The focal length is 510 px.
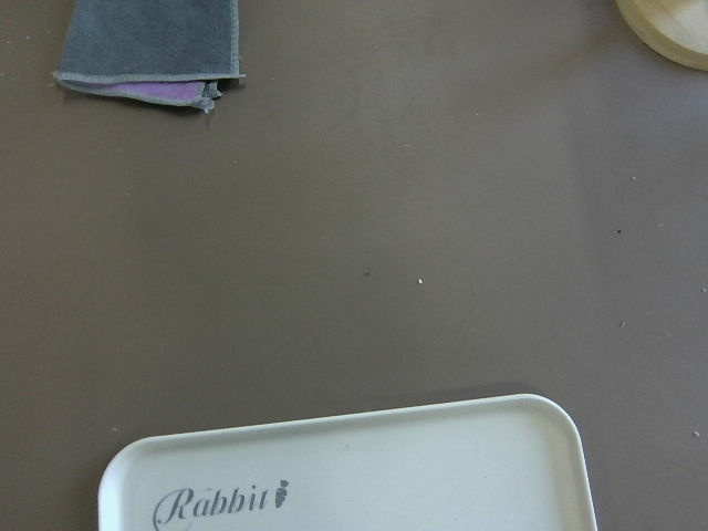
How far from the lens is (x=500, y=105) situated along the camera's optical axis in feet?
1.274

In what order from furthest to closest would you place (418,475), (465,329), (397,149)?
(397,149)
(465,329)
(418,475)

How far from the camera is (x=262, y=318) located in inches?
13.94

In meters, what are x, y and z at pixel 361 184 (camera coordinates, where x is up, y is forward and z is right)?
(0.058, 0.375, 0.004)

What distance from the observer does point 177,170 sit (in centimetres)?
37.5

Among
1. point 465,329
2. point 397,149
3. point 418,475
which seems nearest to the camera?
point 418,475

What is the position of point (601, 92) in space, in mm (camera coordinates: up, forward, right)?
(132, 392, 188)

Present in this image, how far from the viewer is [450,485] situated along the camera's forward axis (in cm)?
33.2

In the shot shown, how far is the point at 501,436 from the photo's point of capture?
33.8 centimetres

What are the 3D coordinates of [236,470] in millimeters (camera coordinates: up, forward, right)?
(-134, 331, -77)

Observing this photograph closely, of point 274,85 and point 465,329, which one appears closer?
point 465,329

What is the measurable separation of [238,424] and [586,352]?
242 mm

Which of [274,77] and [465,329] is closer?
[465,329]

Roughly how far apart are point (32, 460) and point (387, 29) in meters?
0.398

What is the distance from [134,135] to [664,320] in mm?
404

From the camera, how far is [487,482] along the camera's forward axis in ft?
1.090

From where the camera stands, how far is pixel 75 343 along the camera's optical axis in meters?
0.349

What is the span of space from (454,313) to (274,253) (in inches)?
5.23

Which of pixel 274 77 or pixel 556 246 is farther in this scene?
pixel 274 77

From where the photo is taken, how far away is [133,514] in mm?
325

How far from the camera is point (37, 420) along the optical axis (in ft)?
1.110

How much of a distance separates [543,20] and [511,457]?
33.0cm

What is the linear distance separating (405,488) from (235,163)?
0.836 feet
